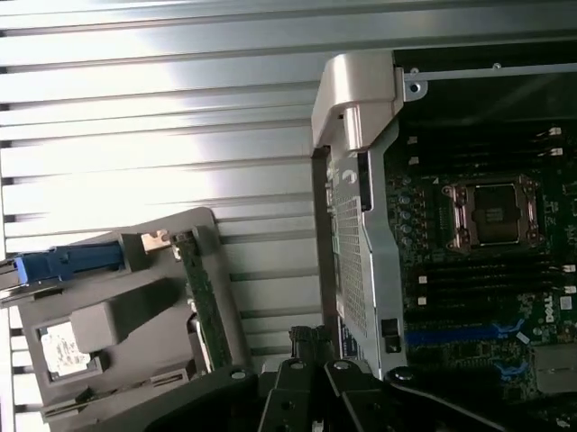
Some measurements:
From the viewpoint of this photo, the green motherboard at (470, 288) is 35.4 cm away.
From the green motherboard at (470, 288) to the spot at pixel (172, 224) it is 30.9 cm.
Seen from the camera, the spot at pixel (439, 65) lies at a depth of 21.2 cm.
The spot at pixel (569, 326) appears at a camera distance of 35.7 cm.
